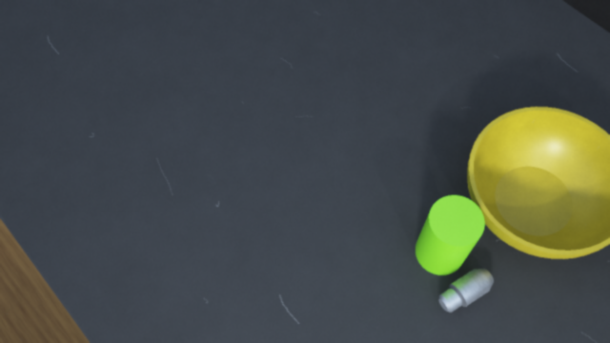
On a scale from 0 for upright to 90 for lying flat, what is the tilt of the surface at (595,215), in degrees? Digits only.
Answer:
45
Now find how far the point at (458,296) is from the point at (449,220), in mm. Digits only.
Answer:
66
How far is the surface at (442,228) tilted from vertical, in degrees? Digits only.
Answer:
90
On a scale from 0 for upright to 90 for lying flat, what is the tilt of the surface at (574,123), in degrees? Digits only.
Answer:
7
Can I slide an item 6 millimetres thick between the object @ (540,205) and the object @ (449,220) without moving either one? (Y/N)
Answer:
Y.
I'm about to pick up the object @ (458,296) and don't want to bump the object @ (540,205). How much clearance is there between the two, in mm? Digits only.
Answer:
26
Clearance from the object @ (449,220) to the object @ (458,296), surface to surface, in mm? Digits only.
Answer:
8
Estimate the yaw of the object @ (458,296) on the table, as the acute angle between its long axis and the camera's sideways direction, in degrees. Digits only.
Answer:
32
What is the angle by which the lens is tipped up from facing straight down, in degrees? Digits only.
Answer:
27
